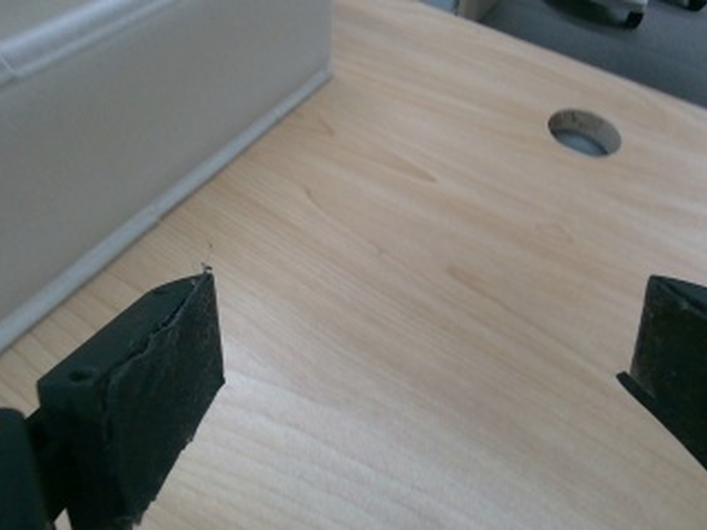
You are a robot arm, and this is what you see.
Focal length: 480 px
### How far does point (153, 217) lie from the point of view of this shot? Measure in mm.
249 millimetres or so.

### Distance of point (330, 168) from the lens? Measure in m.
That's 0.282 metres.

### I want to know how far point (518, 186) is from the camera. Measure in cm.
Around 28.1 centimetres.

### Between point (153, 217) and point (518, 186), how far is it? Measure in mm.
Around 203 millimetres.

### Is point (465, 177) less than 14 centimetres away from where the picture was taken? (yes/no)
No.

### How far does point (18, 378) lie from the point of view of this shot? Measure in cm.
Estimated at 20.3 centimetres.

